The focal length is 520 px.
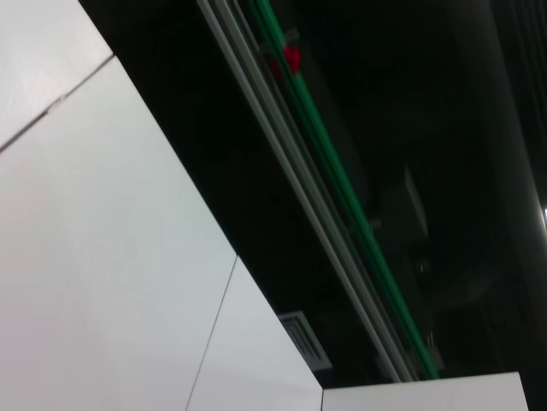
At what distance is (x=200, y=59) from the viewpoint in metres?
2.35

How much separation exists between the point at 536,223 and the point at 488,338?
0.92m

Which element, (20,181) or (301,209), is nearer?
(20,181)

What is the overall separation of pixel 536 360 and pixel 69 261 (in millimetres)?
3423

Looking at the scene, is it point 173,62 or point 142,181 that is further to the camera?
point 173,62

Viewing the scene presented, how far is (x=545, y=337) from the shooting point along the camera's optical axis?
3170 mm

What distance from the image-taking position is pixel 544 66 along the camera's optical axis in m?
2.33

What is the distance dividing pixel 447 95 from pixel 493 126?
0.897 ft

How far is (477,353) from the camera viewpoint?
132.97 inches

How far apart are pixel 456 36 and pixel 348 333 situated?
1.77 meters

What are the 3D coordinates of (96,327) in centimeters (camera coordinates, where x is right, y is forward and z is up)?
(-20.4, 62.3, -14.2)

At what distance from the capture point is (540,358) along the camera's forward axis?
10.767ft

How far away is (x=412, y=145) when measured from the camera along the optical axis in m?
2.61

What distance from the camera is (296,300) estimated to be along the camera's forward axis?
3.12 meters

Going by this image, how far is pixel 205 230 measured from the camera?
3.005 feet

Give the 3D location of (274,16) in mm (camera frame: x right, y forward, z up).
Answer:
(29, 2226, 813)

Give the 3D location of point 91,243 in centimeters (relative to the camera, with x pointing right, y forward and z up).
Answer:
(-22.0, 65.5, -4.5)

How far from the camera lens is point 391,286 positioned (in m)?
2.93

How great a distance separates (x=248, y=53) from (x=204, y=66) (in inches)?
10.25

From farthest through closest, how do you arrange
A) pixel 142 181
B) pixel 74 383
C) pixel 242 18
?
pixel 242 18 > pixel 142 181 > pixel 74 383

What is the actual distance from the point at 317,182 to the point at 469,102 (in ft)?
2.61

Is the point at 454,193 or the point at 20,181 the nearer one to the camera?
the point at 20,181

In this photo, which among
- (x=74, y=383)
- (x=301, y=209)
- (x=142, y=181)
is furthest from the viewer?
(x=301, y=209)
